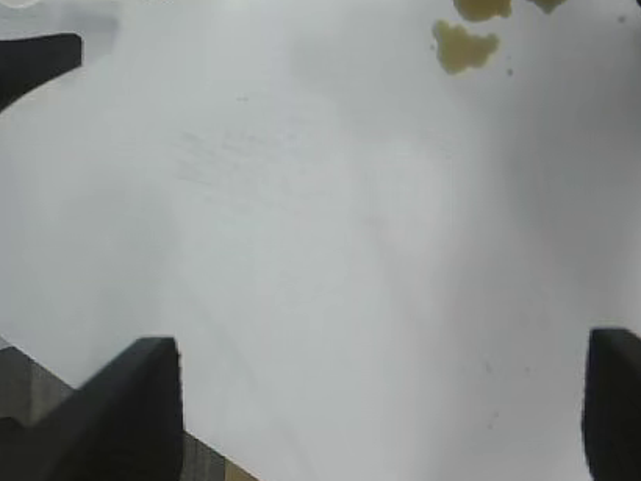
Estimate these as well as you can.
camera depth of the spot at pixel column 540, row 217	13.1 inches
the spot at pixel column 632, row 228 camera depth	12.1 inches
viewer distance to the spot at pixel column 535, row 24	12.7 inches
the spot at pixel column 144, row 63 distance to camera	19.0 inches
